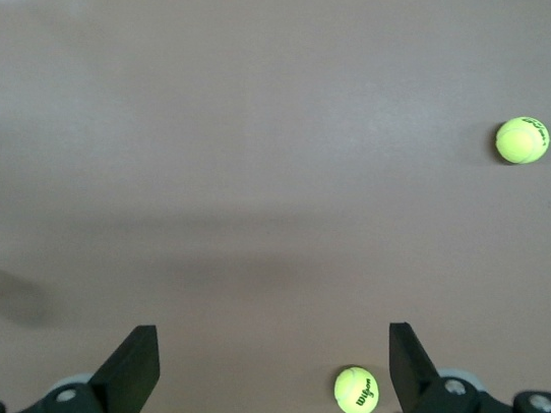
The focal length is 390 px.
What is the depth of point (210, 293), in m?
0.653
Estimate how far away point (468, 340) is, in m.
0.628
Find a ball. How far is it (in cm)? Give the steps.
Pixel: (523, 138)
Edge pixels: (523, 117), (523, 163)
Size in the image = 163 − 117 = 46 px
Actual size ≈ 6.5 cm
Depth = focal length × actual size / size in the image = 390 × 6.5 / 46 = 55.1 cm
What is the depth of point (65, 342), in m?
0.680
